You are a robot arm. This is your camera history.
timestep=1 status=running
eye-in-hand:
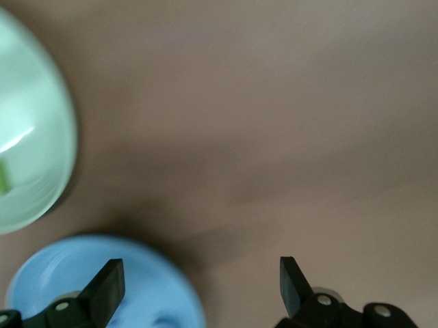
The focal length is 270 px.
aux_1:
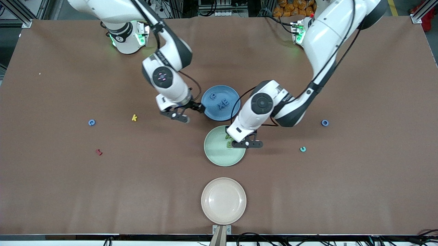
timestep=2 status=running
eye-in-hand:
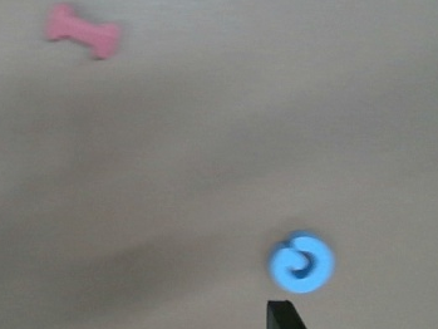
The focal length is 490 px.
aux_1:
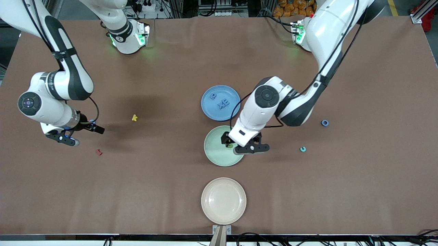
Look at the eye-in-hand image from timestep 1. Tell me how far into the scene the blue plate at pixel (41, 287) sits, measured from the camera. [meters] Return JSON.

{"value_m": 0.270}

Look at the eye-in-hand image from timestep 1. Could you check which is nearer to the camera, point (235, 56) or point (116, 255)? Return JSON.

{"value": "point (235, 56)"}

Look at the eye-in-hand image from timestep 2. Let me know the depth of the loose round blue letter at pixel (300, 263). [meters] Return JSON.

{"value_m": 0.271}

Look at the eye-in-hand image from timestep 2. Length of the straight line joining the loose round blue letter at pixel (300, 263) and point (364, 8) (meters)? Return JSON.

{"value_m": 0.136}

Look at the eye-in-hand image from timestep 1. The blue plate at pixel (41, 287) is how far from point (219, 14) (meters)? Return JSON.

{"value_m": 0.313}

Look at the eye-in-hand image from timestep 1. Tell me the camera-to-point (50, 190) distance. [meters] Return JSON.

{"value_m": 0.238}

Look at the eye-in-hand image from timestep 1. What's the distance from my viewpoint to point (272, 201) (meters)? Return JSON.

{"value_m": 0.248}

